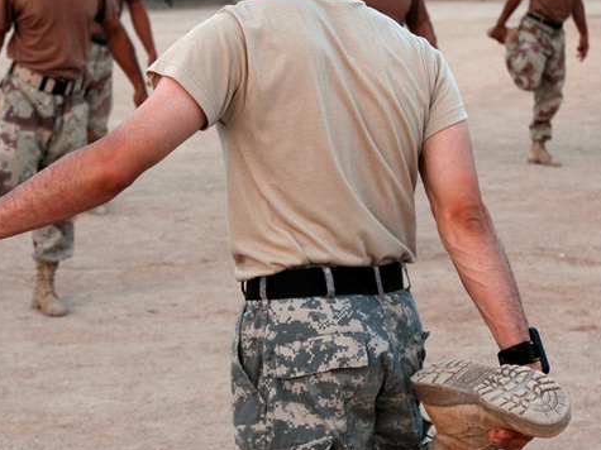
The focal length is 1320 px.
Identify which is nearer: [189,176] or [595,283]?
[595,283]

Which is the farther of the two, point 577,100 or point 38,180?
point 577,100

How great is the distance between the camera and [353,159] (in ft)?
9.15

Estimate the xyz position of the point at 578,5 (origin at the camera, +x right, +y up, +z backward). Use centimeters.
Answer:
(248, 196, -1191)

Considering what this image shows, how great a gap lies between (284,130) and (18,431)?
121 inches

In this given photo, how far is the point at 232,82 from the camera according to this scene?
8.75 ft

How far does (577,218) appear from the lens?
32.0ft

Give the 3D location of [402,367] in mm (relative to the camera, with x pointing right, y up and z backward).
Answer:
(217, -302, -2826)

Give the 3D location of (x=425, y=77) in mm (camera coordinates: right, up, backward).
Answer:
(270, 319, -2874)

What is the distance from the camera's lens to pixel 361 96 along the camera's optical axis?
2.78 m

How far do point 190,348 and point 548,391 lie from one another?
164 inches

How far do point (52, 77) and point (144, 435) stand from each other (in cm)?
251

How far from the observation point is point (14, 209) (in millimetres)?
2621

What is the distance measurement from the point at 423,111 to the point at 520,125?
11.9 m

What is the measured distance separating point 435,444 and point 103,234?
6676 mm

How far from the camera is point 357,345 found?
272 cm

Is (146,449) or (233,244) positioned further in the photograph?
(146,449)

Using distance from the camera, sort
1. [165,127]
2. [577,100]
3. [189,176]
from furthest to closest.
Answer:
1. [577,100]
2. [189,176]
3. [165,127]

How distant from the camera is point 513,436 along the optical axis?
261 cm

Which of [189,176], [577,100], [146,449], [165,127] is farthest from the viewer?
[577,100]

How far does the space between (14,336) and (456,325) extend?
2.30 m

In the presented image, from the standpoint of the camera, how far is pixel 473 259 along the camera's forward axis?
9.19 ft

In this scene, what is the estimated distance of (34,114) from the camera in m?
7.13
